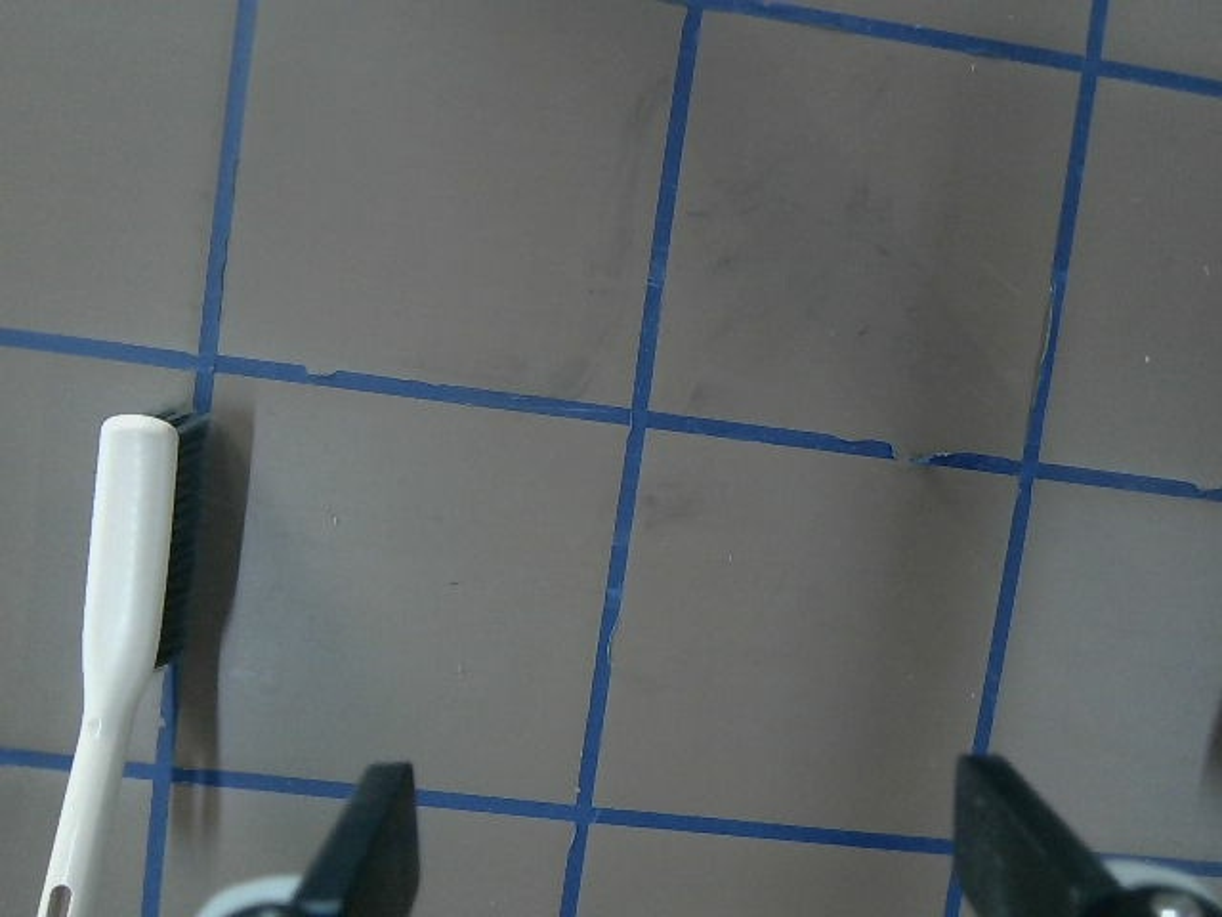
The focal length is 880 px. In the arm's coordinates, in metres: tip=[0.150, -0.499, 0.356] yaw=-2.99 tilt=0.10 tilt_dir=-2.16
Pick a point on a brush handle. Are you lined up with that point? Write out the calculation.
Brush handle: at (138, 447)
Where the gripper would land: (597, 547)
Offset right in the image ≈ -0.230 m
Offset up in the image ≈ 0.063 m
Image right, in the arm's axes = (cos(yaw), sin(yaw)) = (cos(-2.99), sin(-2.99)) = (-0.989, -0.151)
Image up, in the arm's axes = (-sin(yaw), cos(yaw)) = (0.151, -0.989)
Move = offset right × image right + offset up × image up = -0.230 × (-0.989, -0.151) + 0.063 × (0.151, -0.989) = (0.237, -0.028) m
Target = tip + move = (0.150, -0.499) + (0.237, -0.028) = (0.387, -0.527) m
Length of the move = √(0.237² + (-0.028)²) = 0.239 m
Lined up (within 0.02 m)? 0.239 ≥ 0.02, so no
